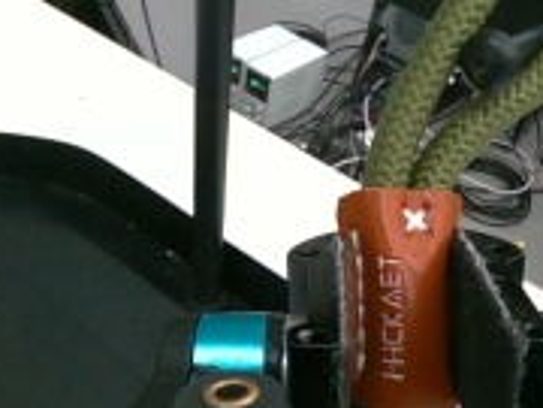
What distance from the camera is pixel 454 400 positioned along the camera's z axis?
8.6 centimetres

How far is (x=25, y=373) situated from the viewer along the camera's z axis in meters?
0.254

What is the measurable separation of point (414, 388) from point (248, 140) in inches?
12.78

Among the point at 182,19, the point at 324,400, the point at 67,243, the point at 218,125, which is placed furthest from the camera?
the point at 182,19

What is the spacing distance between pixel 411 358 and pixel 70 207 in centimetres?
26.4

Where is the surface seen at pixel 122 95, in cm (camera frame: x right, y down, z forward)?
(-9.0, -6.5, 41.9)

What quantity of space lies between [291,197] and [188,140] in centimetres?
7.3

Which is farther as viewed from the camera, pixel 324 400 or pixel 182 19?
pixel 182 19

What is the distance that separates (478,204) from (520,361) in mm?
1460

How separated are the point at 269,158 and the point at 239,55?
1.189 meters

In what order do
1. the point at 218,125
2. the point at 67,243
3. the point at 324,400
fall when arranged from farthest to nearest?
1. the point at 67,243
2. the point at 218,125
3. the point at 324,400

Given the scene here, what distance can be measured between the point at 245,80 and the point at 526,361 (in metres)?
1.502

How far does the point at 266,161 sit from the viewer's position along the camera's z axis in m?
0.387

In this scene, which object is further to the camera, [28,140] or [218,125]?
[28,140]

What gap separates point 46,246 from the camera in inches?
12.00

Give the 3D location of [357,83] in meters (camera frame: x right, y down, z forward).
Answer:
(0.211, -0.288, 1.599)

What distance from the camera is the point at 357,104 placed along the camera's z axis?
1575mm

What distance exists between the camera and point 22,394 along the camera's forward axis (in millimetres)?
248

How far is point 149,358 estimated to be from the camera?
265mm

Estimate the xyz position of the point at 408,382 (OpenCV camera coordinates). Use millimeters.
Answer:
(19, 24, 86)

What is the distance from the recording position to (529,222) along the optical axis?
1434mm

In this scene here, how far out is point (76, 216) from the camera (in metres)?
0.320
